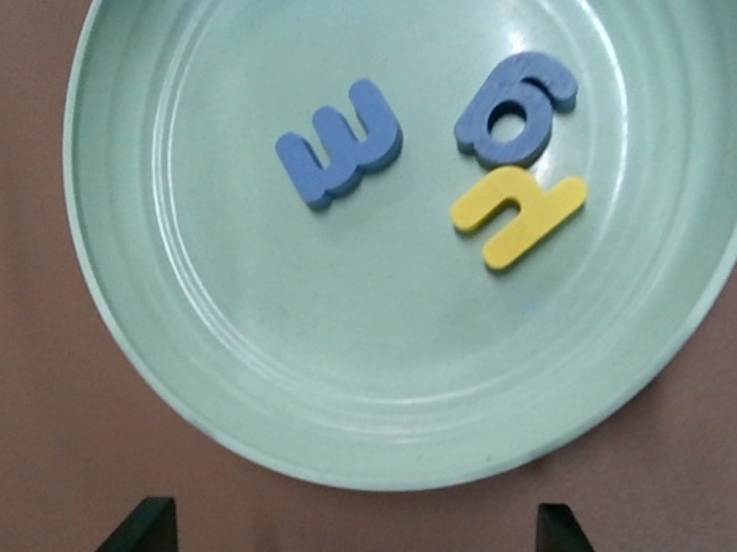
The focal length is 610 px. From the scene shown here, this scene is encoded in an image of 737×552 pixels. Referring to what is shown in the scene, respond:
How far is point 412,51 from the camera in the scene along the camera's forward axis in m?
0.187

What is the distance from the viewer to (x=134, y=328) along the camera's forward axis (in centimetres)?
19.0

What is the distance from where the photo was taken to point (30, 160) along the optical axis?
23.7 cm

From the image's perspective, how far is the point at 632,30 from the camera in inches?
6.50

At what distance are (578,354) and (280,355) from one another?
0.292ft

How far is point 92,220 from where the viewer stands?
0.197 metres

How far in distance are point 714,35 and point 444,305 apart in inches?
3.86

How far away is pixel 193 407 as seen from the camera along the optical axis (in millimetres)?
180

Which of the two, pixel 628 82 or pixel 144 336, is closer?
pixel 628 82

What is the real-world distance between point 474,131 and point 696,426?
10.3cm

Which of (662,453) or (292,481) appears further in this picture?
(292,481)

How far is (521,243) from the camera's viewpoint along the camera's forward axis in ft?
0.550

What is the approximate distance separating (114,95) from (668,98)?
0.550 ft

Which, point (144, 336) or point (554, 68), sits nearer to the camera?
point (554, 68)

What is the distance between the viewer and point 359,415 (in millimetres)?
178

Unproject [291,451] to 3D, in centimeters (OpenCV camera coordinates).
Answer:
(-2.2, 5.0, 17.2)

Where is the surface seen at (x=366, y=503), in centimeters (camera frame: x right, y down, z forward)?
(0.0, 7.2, 19.0)

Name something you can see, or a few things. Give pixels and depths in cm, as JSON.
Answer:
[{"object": "blue E-like letter", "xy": [340, 145], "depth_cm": 18.6}]
